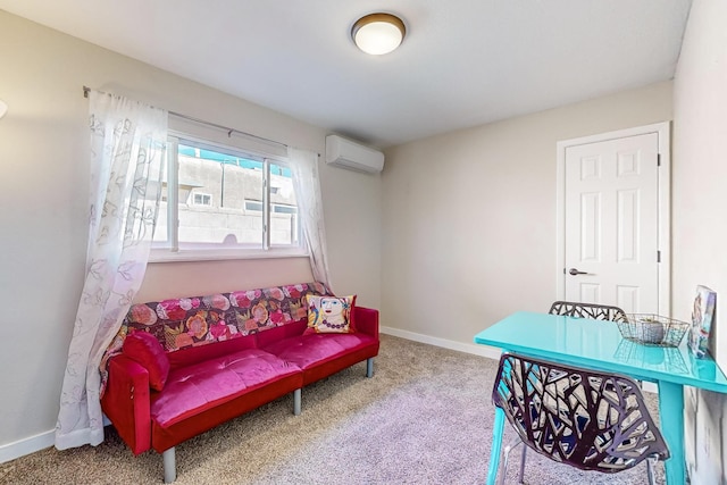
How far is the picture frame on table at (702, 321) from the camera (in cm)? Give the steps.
Opposite edges: (703, 285), (700, 358)
Actual size ≈ 29.8 cm
Apparent size = √((703 - 700)² + (358 - 285)²) = 73 px
Focal length ≈ 320 px
Depth = focal length · actual size / apparent size = 320 · 29.8 / 73 = 130.6 cm
